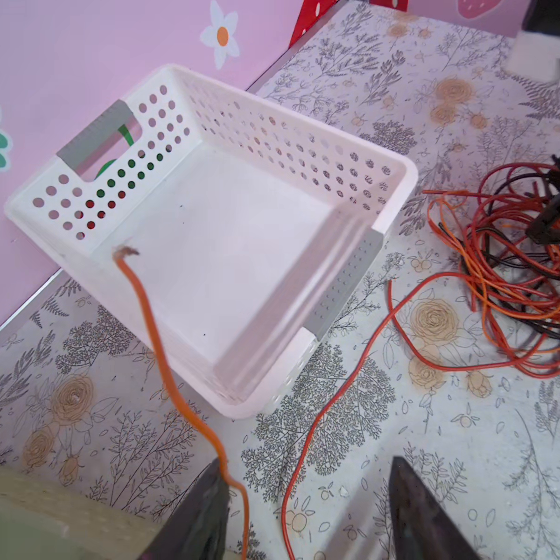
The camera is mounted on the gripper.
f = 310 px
**To get my fingers lined up with the white basket at <254, 193>, which way and how far do I move sideways (meters)?**
Just about 0.059 m left.

**What's the remaining forward stroke to the white basket at <254, 193> (meters)?**
Looks like 0.298 m.

**What up/down adjustment of the end effector, in its own frame, centers it on the white basket at <254, 193> (meters)?**
Move 0.025 m up.

